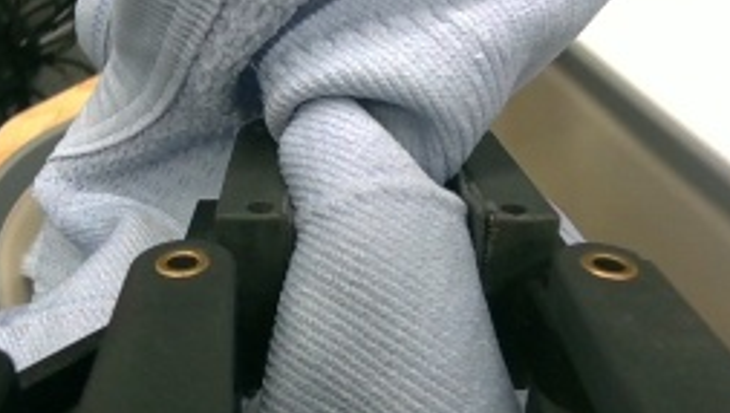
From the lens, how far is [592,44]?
315mm

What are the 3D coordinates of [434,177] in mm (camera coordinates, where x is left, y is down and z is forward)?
(-11, -5, 100)

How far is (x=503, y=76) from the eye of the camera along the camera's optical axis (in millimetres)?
98

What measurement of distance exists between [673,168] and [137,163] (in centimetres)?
13.6

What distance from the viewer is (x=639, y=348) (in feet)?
0.210

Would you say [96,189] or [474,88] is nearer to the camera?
[474,88]

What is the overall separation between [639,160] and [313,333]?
13.6cm

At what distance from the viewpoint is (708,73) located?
29.5 centimetres

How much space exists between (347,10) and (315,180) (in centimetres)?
2.9

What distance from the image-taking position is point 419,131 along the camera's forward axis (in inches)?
3.79

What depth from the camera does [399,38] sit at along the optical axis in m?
0.094

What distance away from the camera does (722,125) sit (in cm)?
27.7

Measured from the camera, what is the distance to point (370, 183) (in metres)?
0.084

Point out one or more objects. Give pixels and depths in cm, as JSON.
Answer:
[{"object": "cloth", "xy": [385, 278], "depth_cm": 7.7}]

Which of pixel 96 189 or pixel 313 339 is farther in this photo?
pixel 96 189

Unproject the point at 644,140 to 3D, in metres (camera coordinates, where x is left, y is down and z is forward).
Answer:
(-0.076, -0.018, 0.177)

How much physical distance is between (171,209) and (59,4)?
5.695 feet

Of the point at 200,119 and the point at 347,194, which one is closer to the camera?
the point at 347,194
